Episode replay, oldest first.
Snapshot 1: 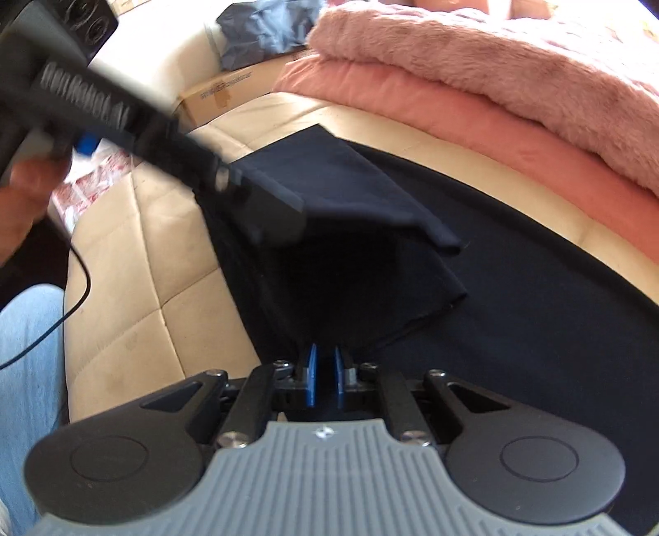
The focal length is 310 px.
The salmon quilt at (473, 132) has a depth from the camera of 12 in.
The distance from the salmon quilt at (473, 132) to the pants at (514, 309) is 9 in.
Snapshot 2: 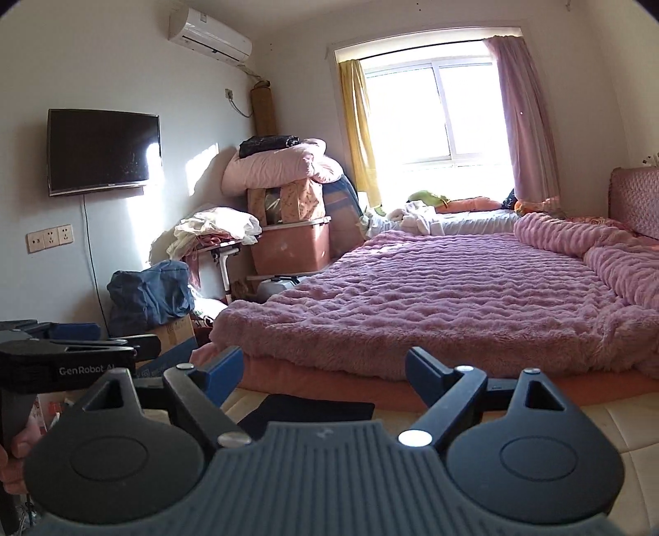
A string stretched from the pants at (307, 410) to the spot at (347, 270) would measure 42 in.
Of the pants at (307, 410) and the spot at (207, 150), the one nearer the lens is the pants at (307, 410).
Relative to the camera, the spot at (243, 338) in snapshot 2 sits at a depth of 30 in.
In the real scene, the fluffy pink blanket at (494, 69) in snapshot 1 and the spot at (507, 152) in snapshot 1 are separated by 4 in, point to point.
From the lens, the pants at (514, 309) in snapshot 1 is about 6 in away.
